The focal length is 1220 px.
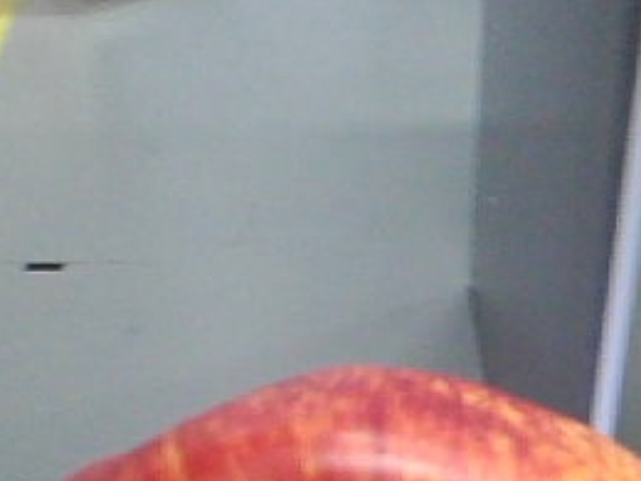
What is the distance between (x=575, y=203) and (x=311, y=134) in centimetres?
134.0

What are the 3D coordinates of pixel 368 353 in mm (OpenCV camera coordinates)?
(74, 178, 1898)

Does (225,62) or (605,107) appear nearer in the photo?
(605,107)

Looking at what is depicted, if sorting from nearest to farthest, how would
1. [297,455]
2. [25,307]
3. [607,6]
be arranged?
[297,455]
[607,6]
[25,307]

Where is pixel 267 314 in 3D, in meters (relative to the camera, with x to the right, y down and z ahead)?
(-0.087, 0.122, 1.995)

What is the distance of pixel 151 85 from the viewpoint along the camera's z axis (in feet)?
8.62

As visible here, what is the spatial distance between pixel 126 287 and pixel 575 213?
108.4cm

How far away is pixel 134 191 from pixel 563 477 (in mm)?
2239

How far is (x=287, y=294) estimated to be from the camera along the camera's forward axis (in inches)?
80.08

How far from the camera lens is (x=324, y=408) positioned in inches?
3.66

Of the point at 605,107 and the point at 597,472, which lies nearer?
the point at 597,472

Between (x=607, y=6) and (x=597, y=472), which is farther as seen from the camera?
(x=607, y=6)

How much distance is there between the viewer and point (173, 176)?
2.34 metres

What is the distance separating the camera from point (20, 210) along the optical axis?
2.25 meters

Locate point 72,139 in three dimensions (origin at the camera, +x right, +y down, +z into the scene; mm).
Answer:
(-487, -199, 2454)

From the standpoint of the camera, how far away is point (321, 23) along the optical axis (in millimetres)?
2845

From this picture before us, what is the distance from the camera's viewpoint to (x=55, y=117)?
2526mm

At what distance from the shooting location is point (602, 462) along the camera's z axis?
0.09m

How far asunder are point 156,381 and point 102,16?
128.3 centimetres

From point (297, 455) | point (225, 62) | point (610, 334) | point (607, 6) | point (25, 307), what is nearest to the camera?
point (297, 455)

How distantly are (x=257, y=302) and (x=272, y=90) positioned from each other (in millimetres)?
710

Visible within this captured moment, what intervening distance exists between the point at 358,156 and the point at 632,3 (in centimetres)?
146.7

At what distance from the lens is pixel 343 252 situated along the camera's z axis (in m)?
2.12
